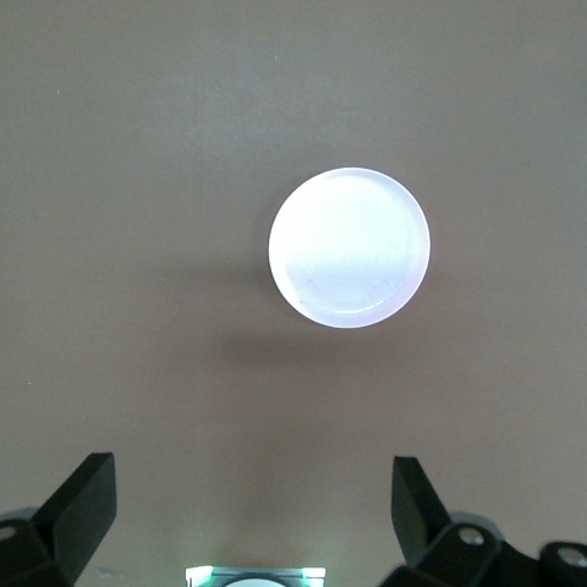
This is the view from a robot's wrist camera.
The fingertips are 41cm off the work surface.
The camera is 56cm above the work surface.
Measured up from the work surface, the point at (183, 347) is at 0cm.
